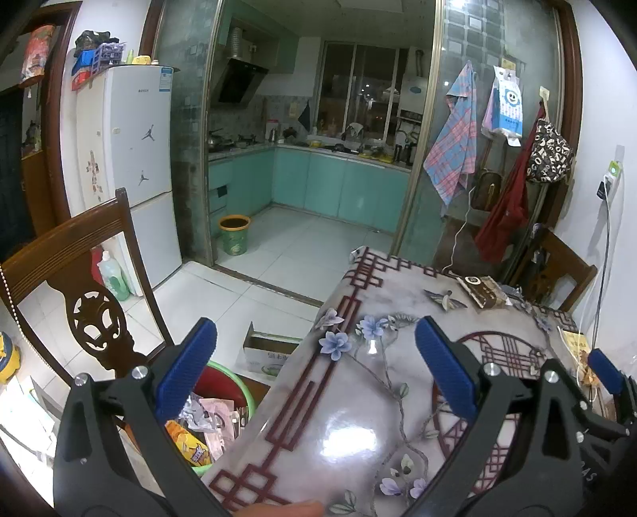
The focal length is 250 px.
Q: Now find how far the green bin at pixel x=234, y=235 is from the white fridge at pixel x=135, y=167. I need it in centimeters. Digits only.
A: 95.0
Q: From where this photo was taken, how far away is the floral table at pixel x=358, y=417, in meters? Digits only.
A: 0.297
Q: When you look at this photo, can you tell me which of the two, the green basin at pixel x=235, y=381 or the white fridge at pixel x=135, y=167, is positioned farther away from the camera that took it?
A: white fridge
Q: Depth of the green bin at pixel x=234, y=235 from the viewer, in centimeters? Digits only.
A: 184.3
